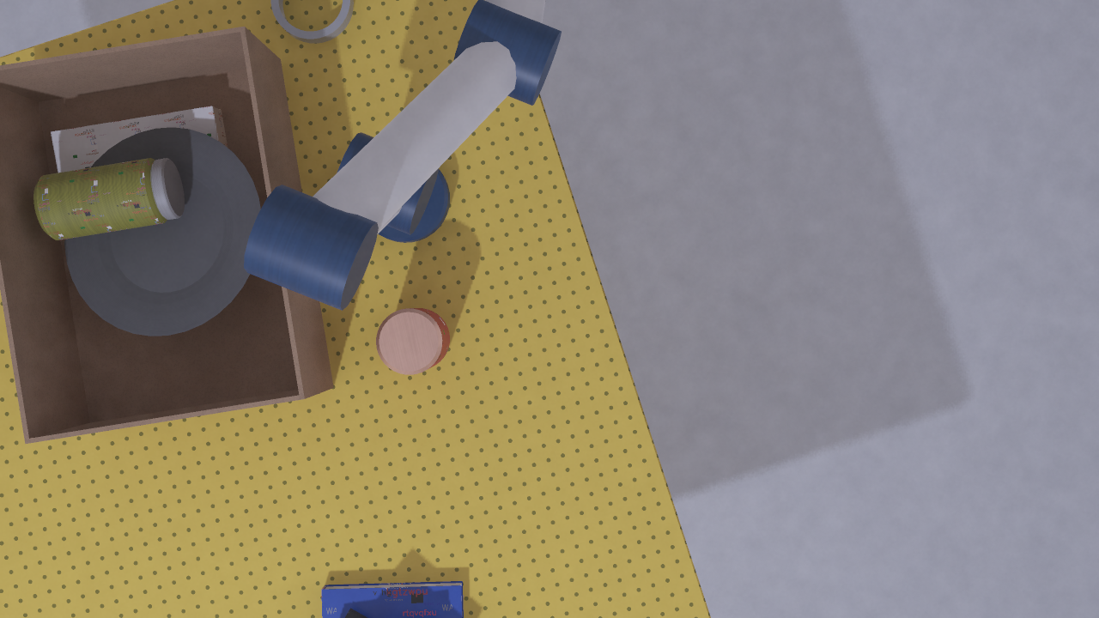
1. Width across the can, please. I need it in feet. Reply in plain English.
Close to 0.3 ft.
2. Guess the length of the jar. I need it in feet. Reply in plain English.
It's about 0.5 ft long.
3. Give an estimate of the distance between the can seen at (412,340) and the plate seen at (173,253). I need it in feet. Reply in plain English.
I get 1.0 ft.
4. Estimate the jar's real width, not how big it looks in the image. I need it in feet. Reply in plain English.
About 0.2 ft.
5. Distance of the jar from the lens in feet? Reply in plain English.
About 4.3 ft from the camera.
